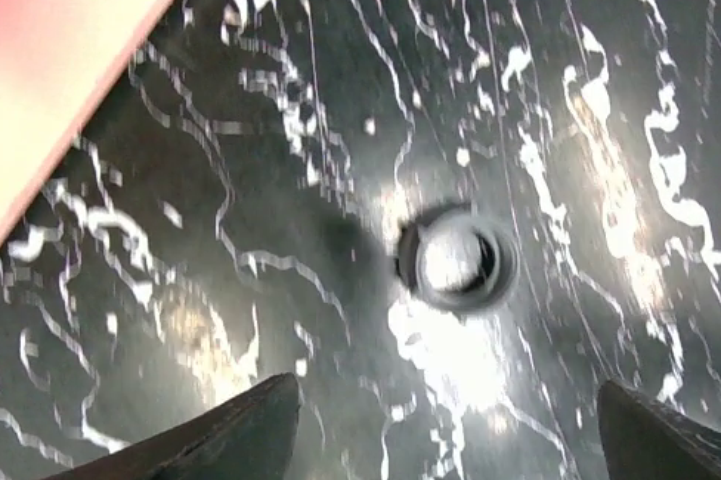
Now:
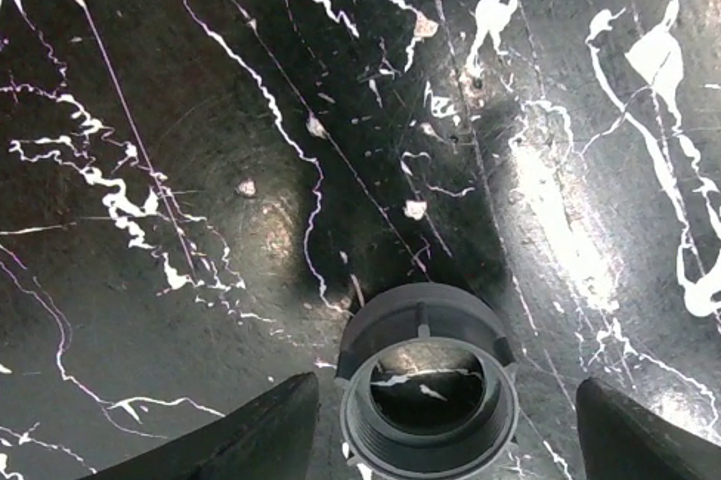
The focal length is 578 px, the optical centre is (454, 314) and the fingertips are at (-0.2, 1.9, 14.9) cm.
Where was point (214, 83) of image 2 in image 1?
[367, 64]
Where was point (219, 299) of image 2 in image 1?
[336, 197]
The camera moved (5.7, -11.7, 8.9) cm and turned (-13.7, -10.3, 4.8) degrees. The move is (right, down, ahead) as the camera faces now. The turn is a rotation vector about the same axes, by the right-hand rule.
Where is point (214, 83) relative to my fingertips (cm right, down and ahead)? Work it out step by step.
In image 1: (367, 64)
Lens distortion: small
Without the rotation = (367, 64) rotated by (13.7, 10.3, -4.8) degrees = (437, -112)
Parallax in x = 437 - 214 = 223 px
Pixels from centre = 437 - 454 = -17 px
Depth = (focal length * move right - pixels from centre * move ahead) / parallax = (578 * 5.7 - (-17) * 8.9) / 223 = (3294.6 - (-151.3)) / 223 = 3445.9 / 223 = 15.5 cm
Right of the camera = (x - centre x) * depth / focal length = (214 - 454) * 15.5 / 578 = -6.4 cm
Down from the camera = (y - centre y) * depth / focal length = (83 - 314) * 15.5 / 578 = -6.2 cm
From the fingertips = (right, down, depth) - fingertips = (-6.4, -6.2, 15.5) - (-0.2, 1.9, 14.9) = (-6.2, -8.1, 0.6) cm
Would the fingertips close on that exact spot? no
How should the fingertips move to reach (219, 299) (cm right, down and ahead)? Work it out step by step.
In image 1: (336, 197)
Lens distortion: small
Without the rotation = (336, 197) rotated by (13.7, 10.3, -4.8) degrees = (421, 54)
Parallax in y = 54 - 299 = -245 px
Pixels from centre = 54 - 314 = -260 px
Depth = (focal length * move down - pixels from centre * move ahead) / parallax = (578 * (-11.7) - (-260) * 8.9) / (-245) = (-6762.6 - (-2314)) / (-245) = -4448.6 / (-245) = 18.2 cm
Right of the camera = (x - centre x) * depth / focal length = (219 - 454) * 18.2 / 578 = -7.4 cm
Down from the camera = (y - centre y) * depth / focal length = (299 - 314) * 18.2 / 578 = -0.5 cm
From the fingertips = (right, down, depth) - fingertips = (-7.4, -0.5, 18.2) - (-0.2, 1.9, 14.9) = (-7.2, -2.4, 3.3) cm
Would the fingertips close on that exact spot? no
